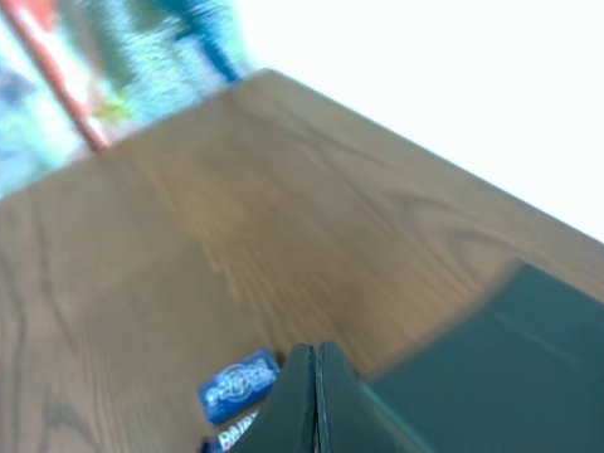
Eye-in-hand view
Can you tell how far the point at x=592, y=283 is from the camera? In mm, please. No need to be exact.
404
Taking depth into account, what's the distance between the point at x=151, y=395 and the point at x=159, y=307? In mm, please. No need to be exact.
110
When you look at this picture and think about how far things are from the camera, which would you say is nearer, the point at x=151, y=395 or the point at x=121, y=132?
point at x=151, y=395
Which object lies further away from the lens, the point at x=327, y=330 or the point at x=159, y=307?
point at x=159, y=307
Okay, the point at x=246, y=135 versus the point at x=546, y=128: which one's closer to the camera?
point at x=546, y=128
